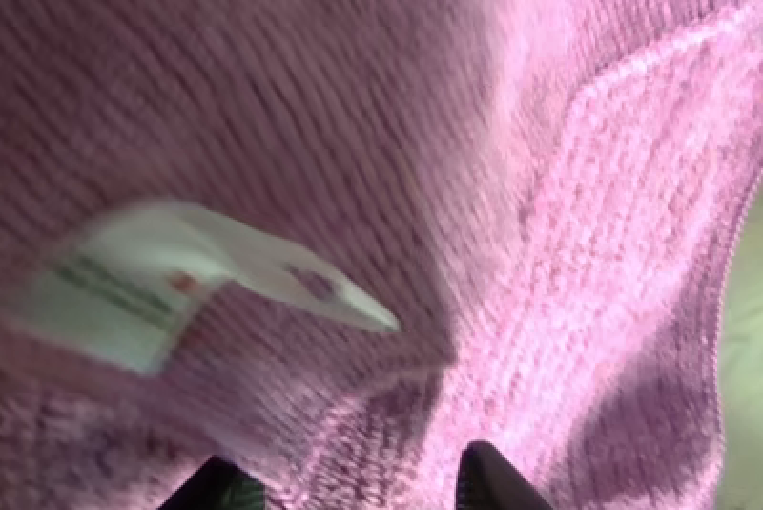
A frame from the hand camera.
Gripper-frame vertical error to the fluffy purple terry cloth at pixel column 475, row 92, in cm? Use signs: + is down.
-5.2
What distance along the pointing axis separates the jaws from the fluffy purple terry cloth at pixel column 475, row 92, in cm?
2.6
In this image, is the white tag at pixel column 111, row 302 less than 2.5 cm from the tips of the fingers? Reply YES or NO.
NO
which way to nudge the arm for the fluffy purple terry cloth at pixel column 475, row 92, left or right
right
